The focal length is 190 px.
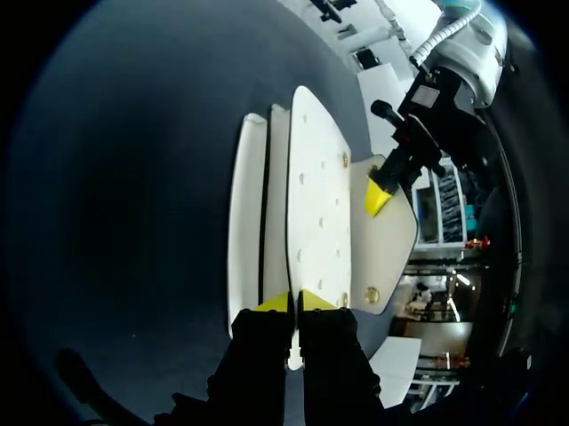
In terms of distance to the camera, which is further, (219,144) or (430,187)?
(430,187)

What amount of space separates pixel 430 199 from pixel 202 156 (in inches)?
110.16

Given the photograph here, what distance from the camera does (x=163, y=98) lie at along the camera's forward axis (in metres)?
0.090

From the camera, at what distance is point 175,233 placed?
10.3 cm

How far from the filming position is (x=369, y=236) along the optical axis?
0.666ft

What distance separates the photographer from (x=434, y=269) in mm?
2205

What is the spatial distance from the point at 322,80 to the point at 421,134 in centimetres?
24.6

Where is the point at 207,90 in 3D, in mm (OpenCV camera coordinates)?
(-73, -109, 118)

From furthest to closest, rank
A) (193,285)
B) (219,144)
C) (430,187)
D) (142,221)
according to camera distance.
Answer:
(430,187) → (219,144) → (193,285) → (142,221)

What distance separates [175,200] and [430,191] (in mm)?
2856

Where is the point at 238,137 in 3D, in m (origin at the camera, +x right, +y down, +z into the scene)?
(-0.047, -0.071, 0.144)

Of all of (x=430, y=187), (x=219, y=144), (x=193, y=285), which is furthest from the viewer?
(x=430, y=187)

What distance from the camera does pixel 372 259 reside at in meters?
0.195

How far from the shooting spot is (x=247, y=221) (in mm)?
142

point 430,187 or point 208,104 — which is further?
point 430,187

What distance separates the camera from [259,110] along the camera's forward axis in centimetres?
16.2

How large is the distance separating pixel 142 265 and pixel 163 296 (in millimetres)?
24

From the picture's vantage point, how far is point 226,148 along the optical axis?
135mm

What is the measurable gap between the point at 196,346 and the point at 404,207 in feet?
0.737

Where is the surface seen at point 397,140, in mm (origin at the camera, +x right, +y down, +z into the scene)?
(104, -80, 157)

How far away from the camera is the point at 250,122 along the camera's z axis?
15.1cm

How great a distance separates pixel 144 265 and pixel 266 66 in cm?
23.9

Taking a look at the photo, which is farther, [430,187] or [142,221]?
[430,187]
